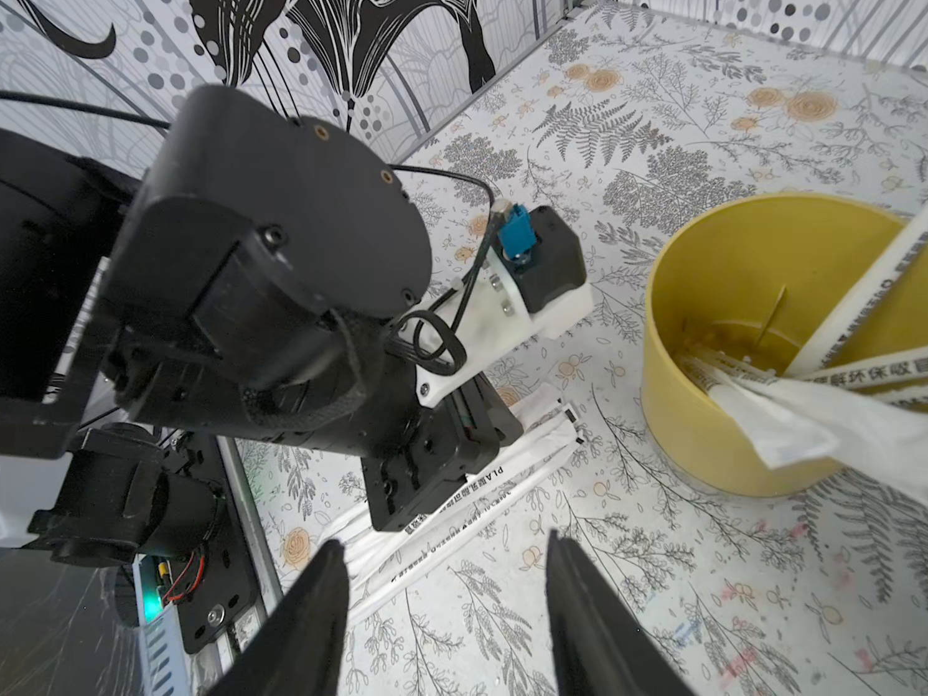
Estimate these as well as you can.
The approach depth from the fingertips to the cup seen at (697, 416) is about eighty-eight millimetres.
The sideways correction needed to align the end effector with the cup seen at (697, 416) is one hundred ten millimetres right.
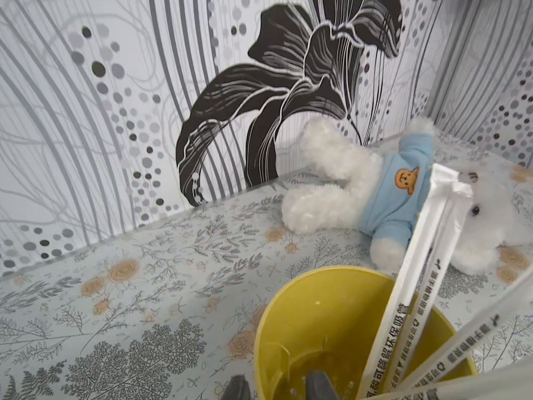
The approach depth from the fingertips to the white teddy bear seen at (384, 190) is about two hundred ninety-seven millimetres.
The sideways correction needed to align the end effector with the white teddy bear seen at (384, 190) is one hundred fifty-two millimetres right.
